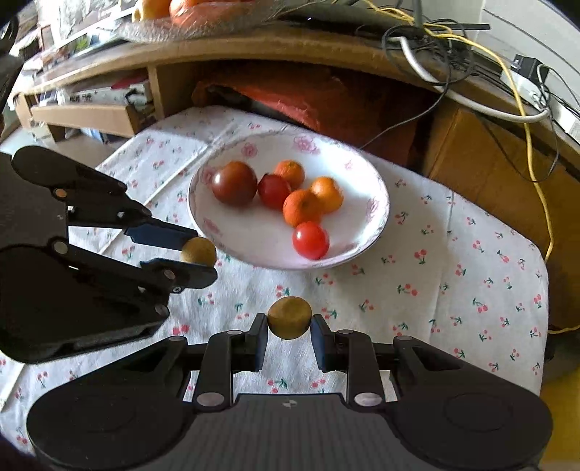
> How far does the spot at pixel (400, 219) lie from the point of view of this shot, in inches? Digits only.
10.2
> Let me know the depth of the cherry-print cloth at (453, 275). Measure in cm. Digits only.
22.2
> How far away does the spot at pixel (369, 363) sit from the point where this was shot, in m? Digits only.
0.074
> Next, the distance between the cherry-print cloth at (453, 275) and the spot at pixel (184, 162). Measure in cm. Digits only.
32.5
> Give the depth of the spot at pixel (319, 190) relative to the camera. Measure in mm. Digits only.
239
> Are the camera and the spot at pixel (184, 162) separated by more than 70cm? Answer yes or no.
no
